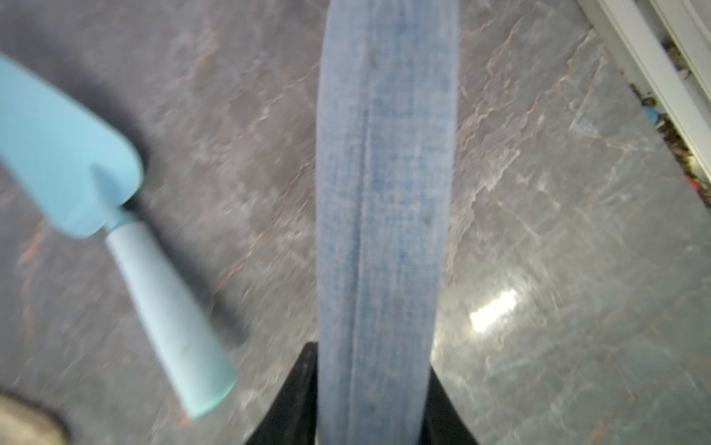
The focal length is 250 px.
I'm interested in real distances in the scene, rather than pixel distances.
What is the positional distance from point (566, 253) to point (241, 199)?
0.539 feet

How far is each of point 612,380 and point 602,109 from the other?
0.407 feet

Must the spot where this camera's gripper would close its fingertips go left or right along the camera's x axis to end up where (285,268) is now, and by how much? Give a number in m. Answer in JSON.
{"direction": "left", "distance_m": 0.040}

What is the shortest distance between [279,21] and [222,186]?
8.1cm

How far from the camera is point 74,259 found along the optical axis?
163mm

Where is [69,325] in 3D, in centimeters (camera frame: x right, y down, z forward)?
(-20.3, 7.2, 17.6)

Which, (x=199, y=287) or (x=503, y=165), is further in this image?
(x=199, y=287)

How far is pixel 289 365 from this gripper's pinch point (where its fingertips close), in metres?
0.080

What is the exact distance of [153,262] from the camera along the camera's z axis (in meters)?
0.135

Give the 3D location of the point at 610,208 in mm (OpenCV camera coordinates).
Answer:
(113, -3, 110)

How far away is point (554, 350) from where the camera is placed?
12.7 centimetres

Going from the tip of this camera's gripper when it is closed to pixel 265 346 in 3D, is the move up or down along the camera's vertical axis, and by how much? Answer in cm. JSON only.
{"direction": "down", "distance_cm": 2.4}

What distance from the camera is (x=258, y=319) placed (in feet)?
0.491

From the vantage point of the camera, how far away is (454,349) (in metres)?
0.135

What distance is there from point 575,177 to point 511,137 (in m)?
0.032

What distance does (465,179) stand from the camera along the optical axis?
117 mm

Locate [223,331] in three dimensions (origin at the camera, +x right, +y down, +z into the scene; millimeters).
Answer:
(-83, 67, 156)

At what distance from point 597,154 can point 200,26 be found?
0.623 ft

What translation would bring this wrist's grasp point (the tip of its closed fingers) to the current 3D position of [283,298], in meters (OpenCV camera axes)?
(-0.043, -0.006, 0.049)

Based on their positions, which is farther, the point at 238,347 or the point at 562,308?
the point at 238,347

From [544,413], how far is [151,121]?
0.258 m

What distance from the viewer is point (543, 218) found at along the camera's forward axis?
11.5 cm

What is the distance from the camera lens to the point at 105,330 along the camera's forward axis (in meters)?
0.172

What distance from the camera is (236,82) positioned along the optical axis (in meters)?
0.123

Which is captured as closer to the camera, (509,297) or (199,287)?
(509,297)
